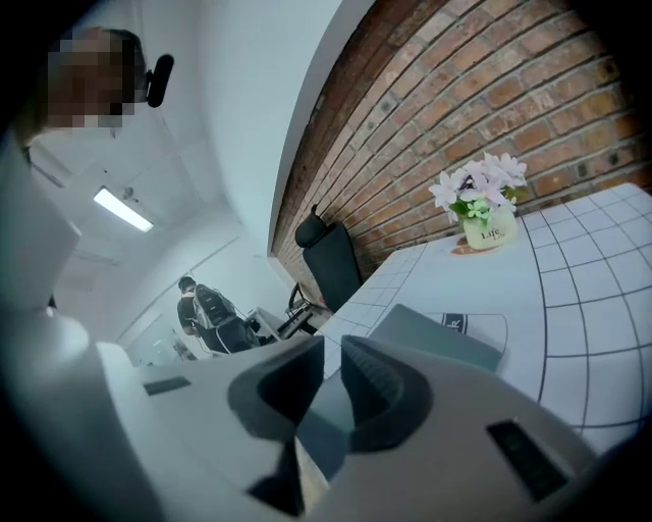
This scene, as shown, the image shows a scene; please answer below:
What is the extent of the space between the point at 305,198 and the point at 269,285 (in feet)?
7.782

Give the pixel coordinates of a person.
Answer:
(186, 309)

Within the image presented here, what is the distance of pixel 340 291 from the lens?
2.865ft

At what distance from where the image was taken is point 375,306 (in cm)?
38.8

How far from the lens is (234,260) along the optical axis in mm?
2695

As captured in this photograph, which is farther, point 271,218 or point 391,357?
point 271,218

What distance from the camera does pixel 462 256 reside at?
302mm

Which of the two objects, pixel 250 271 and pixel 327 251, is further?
pixel 250 271

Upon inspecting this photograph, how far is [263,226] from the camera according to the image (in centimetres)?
169.5

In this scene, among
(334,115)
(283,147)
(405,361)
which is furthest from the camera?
(283,147)

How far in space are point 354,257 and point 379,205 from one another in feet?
0.835

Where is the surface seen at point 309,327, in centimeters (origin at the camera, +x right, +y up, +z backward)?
(-15.9, -49.0, -100.5)

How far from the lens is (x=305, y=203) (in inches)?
40.32

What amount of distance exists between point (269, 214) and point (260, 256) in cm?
191.4

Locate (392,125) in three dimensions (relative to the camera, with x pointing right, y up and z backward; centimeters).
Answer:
(19.1, 41.3, -37.5)

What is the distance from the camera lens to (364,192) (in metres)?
0.625

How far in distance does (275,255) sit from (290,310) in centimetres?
109.5

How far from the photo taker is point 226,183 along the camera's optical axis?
1.885 metres
